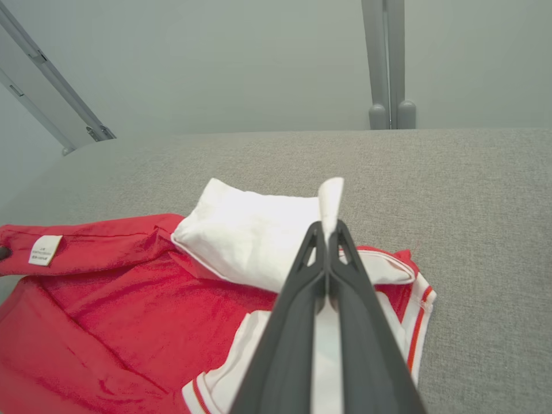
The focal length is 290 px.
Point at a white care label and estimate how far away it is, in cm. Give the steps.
Location: (45, 246)
Opposite edges: (37, 264), (50, 235)
Apparent span = sqrt((50 - 37)^2 + (264 - 235)^2) = 32 px
Real span ≈ 3.0 cm
Depth = focal length * real span / apparent span = 290 * 3.0 / 32 = 27.2 cm
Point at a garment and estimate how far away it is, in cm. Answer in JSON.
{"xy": [111, 326], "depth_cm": 23.8}
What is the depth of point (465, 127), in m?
0.629
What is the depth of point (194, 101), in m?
0.797
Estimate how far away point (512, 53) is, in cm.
49.9
